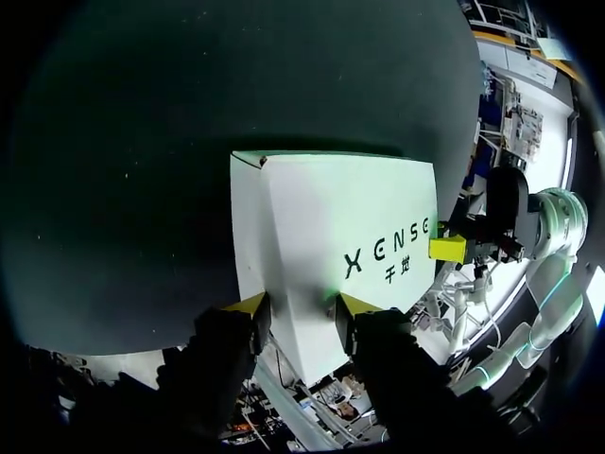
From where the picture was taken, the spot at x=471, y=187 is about 116.6 inches away.
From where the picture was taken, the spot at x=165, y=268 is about 4.6 inches away.
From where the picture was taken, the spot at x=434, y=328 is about 49.8 inches away.
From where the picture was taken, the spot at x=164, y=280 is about 4.7 inches away.
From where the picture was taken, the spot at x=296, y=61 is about 3.9 inches away.
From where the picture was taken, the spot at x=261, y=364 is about 30.4 inches away.
